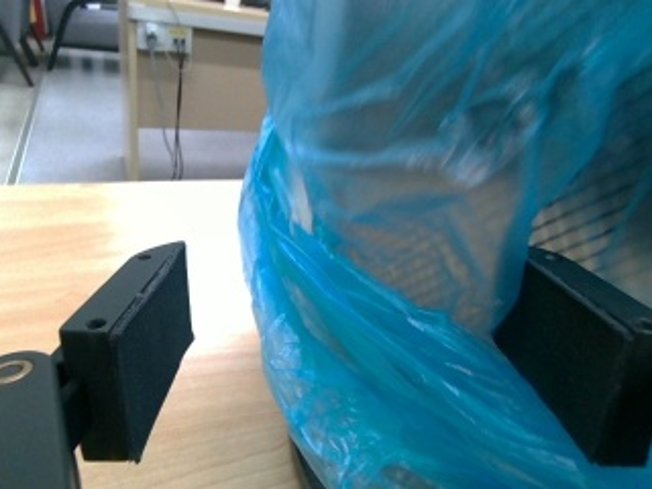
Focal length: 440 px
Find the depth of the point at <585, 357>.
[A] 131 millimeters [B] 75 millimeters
B
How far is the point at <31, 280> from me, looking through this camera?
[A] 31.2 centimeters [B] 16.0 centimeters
A
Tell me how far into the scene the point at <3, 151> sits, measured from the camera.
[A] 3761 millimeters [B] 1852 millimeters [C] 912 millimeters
B
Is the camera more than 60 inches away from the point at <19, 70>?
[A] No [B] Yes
B
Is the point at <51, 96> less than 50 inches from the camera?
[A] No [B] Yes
A
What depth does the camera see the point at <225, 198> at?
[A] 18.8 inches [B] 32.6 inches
A
